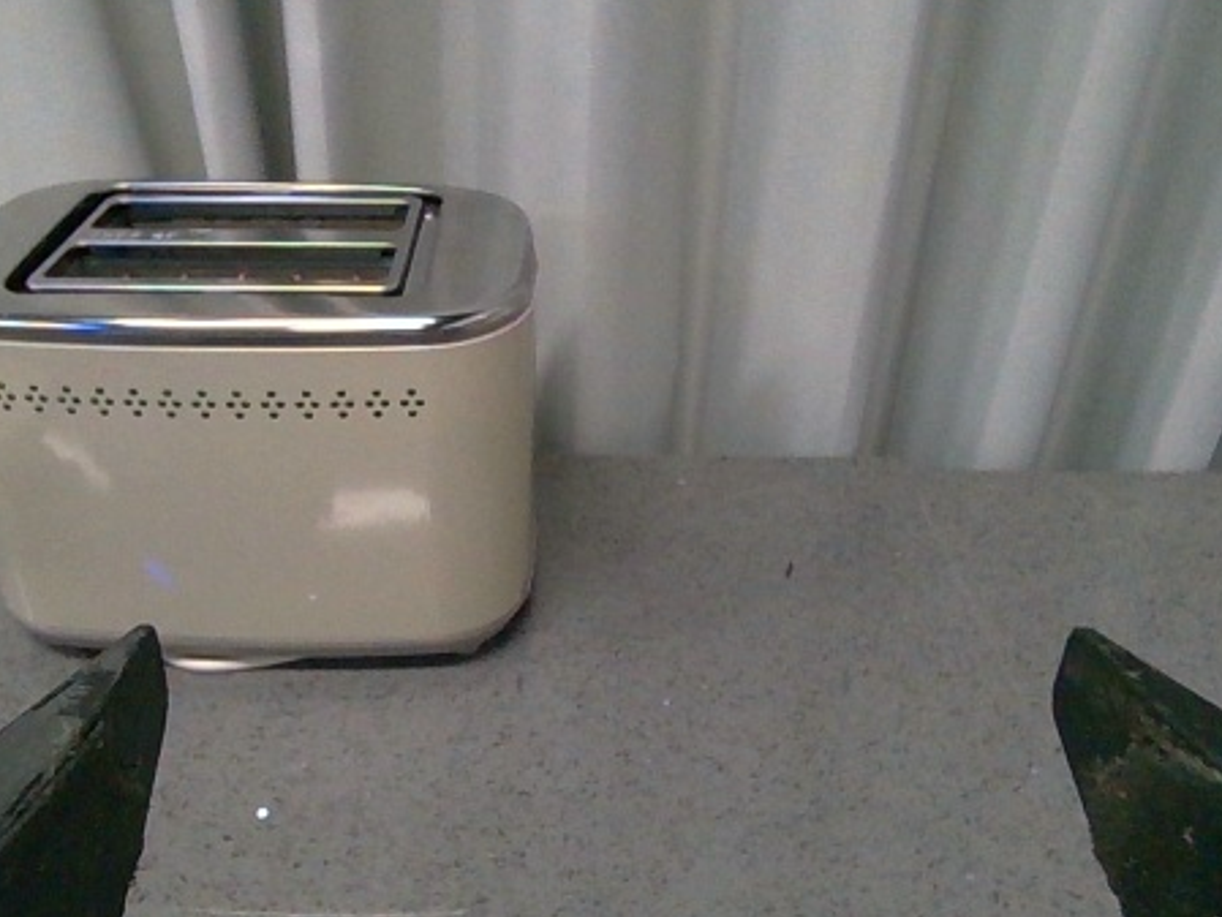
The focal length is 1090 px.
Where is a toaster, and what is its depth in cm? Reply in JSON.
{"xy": [240, 401], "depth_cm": 41.6}
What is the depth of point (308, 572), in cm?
45.9
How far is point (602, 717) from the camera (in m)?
0.472
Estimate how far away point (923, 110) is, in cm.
56.2
